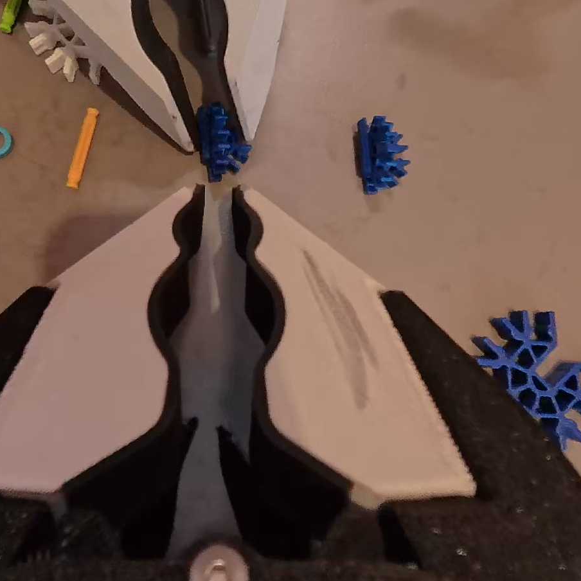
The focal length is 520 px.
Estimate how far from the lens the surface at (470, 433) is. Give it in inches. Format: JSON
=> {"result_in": 3.0}
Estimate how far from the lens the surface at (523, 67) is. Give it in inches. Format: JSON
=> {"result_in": 6.8}
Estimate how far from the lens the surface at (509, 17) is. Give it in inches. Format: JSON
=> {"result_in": 6.8}
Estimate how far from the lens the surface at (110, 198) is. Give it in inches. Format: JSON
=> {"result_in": 5.8}
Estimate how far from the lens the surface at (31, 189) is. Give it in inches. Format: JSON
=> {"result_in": 5.7}
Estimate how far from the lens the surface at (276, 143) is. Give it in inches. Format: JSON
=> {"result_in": 6.2}
